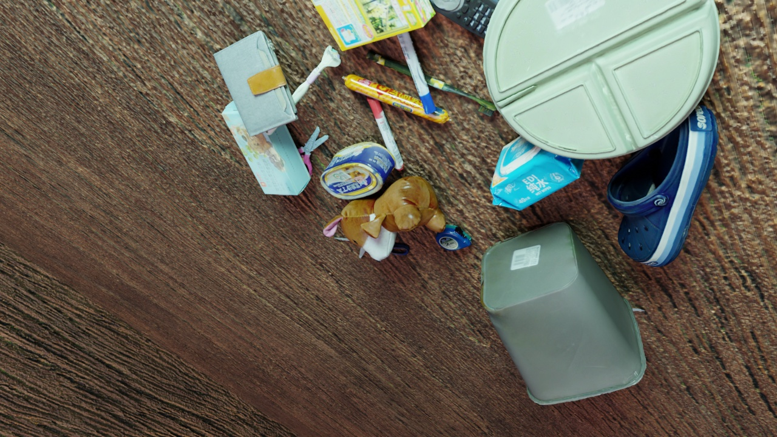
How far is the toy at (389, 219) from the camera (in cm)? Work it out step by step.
Edge pixels: (325, 235), (431, 186)
Physical span ≈ 19.6 cm
Span in pixels = √((431 − 325)² + (235 − 186)²) = 117 px
Focal length ≈ 560 px
Depth = focal length × physical span ÷ span in pixels = 560 × 19.6 ÷ 117 = 93.8 cm
